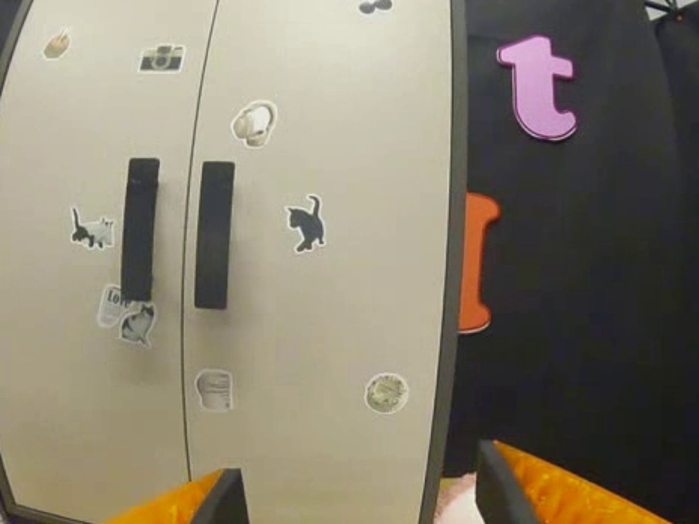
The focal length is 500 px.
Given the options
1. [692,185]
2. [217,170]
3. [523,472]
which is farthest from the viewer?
[692,185]

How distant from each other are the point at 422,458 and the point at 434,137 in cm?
39.0

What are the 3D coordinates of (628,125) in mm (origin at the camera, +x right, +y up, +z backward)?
(712, 396, -1040)

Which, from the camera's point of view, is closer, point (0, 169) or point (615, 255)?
point (0, 169)

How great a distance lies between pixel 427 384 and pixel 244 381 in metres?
0.188

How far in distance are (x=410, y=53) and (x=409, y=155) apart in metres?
0.134

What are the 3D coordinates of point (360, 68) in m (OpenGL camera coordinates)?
(0.012, 0.231, -0.471)

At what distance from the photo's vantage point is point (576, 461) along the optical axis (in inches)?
41.47

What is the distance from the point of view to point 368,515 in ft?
1.589

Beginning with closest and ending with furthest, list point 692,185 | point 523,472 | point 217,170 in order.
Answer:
point 523,472, point 217,170, point 692,185

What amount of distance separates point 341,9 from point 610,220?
2.917 ft

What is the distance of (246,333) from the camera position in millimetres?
470

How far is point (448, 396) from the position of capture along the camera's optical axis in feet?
1.593

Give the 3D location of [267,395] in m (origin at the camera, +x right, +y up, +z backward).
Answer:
(-0.084, -0.155, -0.473)

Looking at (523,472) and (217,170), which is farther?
(217,170)

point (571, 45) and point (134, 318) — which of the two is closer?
point (134, 318)

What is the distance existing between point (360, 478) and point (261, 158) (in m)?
0.399

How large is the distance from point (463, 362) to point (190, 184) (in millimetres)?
786

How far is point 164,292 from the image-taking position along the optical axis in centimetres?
46.4

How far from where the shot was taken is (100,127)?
1.517ft

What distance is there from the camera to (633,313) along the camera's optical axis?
3.447 ft

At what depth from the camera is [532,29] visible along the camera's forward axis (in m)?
1.045

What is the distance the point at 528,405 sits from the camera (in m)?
1.048
